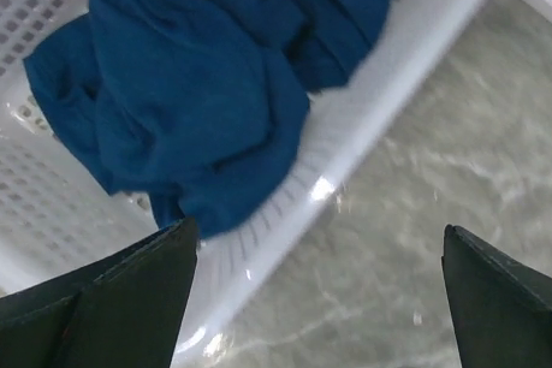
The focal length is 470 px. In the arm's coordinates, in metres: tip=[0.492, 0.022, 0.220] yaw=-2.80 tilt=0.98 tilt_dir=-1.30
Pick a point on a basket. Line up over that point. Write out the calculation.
Basket: pixel (35, 219)
Spot straight below the gripper: (309, 228)
Error right in the picture: about -0.161 m
Error up in the picture: about 0.003 m
Picture right, in the arm's axes = (cos(yaw), sin(yaw)) = (cos(-2.80), sin(-2.80)) = (-0.942, -0.335)
Picture up, in the arm's axes = (-sin(yaw), cos(yaw)) = (0.335, -0.942)
Move = error right * picture right + error up * picture up = -0.161 * (-0.942, -0.335) + 0.003 * (0.335, -0.942) = (0.153, 0.051) m
New position = tip + move = (0.492, 0.022) + (0.153, 0.051) = (0.645, 0.073) m
Length of the move = sqrt(0.153^2 + 0.051^2) = 0.161 m
Lined up before the move (within 0.02 m)? 0.161 >= 0.02, so no
